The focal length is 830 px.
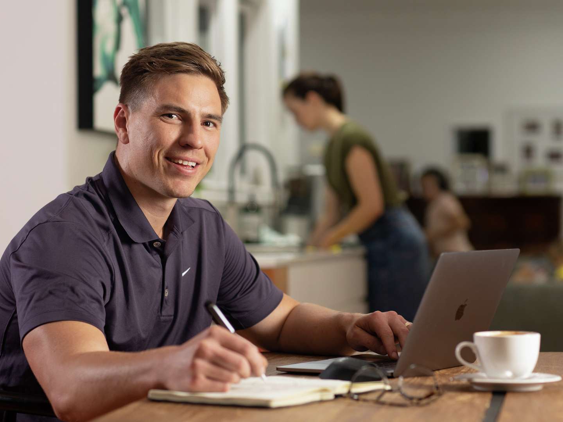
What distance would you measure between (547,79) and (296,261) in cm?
651

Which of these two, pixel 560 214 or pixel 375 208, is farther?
pixel 560 214

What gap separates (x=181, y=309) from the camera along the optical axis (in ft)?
5.05

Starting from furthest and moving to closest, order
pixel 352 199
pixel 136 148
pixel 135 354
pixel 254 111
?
1. pixel 254 111
2. pixel 352 199
3. pixel 136 148
4. pixel 135 354

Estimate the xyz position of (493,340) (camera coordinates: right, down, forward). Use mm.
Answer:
(290, 177, 1131)

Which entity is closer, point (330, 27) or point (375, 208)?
point (375, 208)

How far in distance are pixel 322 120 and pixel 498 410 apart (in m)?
3.17

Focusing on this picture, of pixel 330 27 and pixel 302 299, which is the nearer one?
pixel 302 299

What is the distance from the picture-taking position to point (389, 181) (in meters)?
3.98

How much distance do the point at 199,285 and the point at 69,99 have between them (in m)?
0.94

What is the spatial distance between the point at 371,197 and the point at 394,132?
5420mm

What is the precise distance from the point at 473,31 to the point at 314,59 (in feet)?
5.86

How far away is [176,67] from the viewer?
1524mm

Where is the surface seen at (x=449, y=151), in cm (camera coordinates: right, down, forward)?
(184, -65, 910)

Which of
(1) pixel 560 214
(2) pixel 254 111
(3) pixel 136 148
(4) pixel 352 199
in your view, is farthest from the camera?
(1) pixel 560 214

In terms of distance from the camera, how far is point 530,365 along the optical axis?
115 cm

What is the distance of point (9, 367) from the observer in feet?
4.63

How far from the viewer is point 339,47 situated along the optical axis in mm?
9344

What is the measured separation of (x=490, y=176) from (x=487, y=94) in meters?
0.93

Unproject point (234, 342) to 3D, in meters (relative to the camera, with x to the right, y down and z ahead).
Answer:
(-0.06, 0.17, 1.05)

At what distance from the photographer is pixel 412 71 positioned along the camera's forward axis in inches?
363

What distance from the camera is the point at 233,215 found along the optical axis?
4134mm

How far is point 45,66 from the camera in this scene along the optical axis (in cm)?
227
